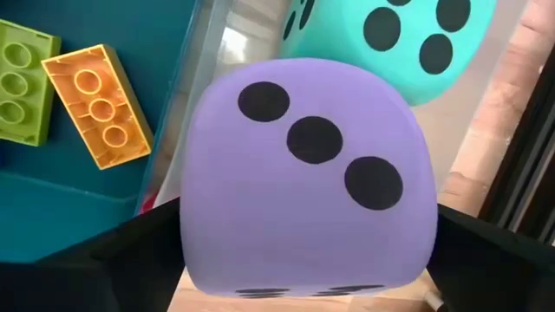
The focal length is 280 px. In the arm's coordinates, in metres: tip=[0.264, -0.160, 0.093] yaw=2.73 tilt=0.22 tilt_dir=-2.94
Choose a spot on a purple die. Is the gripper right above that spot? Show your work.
Purple die: pixel (305, 177)
Going straight down, the gripper lands at: (305, 204)
Offset right in the image ≈ -0.009 m
Offset up in the image ≈ 0.021 m
Image right, in the arm's axes = (cos(yaw), sin(yaw)) = (cos(2.73), sin(2.73)) = (-0.916, 0.400)
Image up, in the arm's axes = (-sin(yaw), cos(yaw)) = (-0.400, -0.916)
Move = offset right × image right + offset up × image up = -0.009 × (-0.916, 0.400) + 0.021 × (-0.400, -0.916) = (0.000, -0.023) m
New position = tip + move = (0.264, -0.160) + (0.000, -0.023) = (0.264, -0.183) m
Length of the move = √(0.000² + (-0.023)²) = 0.023 m
Lined up (within 0.02 m)? 0.023 ≥ 0.02, so no
